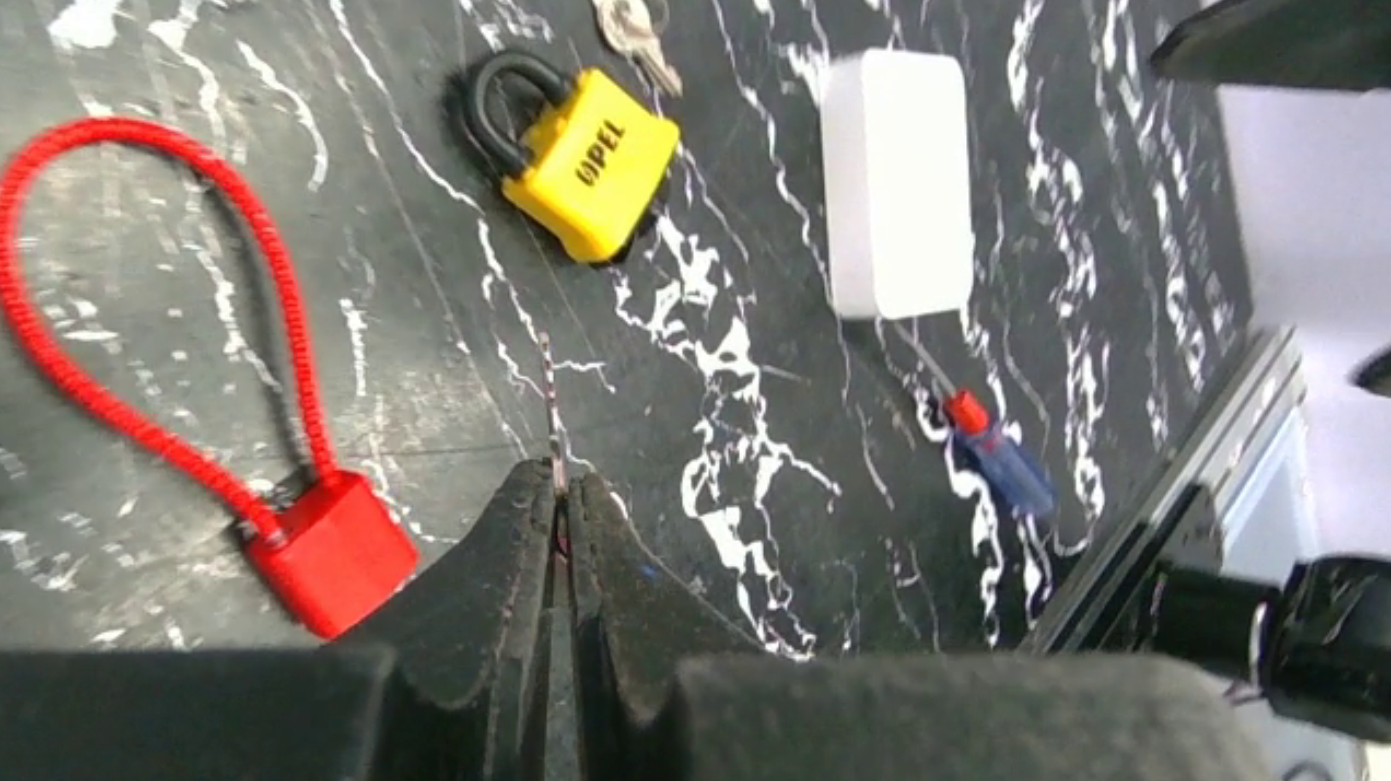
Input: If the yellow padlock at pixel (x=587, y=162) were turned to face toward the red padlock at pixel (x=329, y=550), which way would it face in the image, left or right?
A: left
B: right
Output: A
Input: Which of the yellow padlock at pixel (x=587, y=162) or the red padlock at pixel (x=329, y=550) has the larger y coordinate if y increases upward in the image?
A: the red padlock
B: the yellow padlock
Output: B
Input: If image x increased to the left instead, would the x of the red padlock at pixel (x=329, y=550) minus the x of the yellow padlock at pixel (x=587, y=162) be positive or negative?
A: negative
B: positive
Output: B
